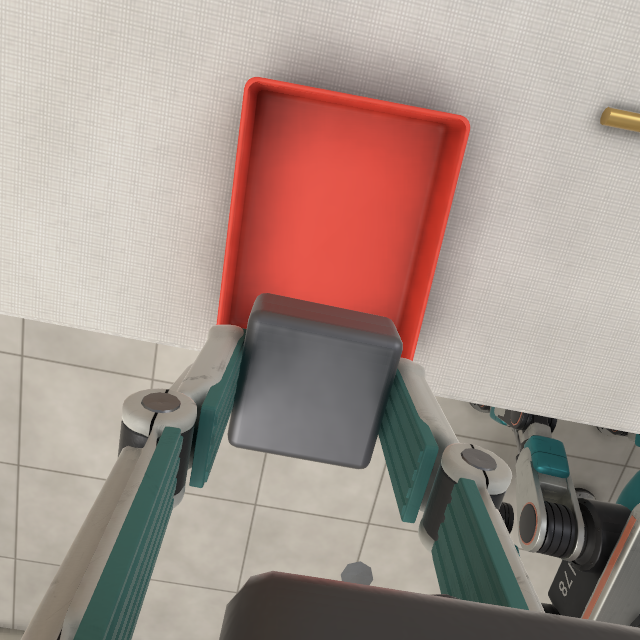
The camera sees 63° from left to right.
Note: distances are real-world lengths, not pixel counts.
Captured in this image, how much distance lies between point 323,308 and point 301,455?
50 mm

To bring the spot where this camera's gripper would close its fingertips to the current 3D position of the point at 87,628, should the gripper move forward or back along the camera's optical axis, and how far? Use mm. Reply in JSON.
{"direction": "back", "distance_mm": 102}

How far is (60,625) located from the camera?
74mm

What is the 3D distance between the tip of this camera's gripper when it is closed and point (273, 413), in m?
0.014

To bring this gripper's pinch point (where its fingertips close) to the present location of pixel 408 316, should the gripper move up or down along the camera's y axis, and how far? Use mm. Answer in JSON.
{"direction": "up", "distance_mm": 28}

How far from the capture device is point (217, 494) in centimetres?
134.9

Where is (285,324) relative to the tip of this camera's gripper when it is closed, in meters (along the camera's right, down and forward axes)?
(-0.008, -0.024, -0.009)

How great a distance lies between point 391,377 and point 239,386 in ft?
0.160

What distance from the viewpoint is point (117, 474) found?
0.352 feet

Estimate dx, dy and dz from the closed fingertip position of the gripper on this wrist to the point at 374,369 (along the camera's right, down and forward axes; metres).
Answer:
(0.020, -0.009, -0.005)

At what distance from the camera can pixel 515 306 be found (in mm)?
418

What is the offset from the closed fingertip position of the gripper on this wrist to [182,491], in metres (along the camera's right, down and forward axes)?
(-0.031, 0.017, -0.042)

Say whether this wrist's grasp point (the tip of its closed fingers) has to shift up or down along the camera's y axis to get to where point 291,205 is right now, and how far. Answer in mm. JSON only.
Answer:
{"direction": "up", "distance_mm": 109}

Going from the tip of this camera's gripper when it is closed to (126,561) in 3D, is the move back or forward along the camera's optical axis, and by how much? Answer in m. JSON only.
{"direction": "back", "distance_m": 0.091}

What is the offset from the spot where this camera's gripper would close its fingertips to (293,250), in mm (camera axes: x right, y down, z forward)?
(-18, -78, 226)

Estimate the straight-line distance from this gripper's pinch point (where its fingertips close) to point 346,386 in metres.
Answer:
0.012

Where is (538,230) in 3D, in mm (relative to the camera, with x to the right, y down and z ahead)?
(166, -68, 399)

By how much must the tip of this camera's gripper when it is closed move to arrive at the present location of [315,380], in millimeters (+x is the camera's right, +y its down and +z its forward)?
(1, -6, -4)

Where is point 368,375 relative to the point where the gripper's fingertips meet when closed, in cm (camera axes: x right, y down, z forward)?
(1.8, -0.7, -0.4)

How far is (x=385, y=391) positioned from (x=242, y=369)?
0.152 feet
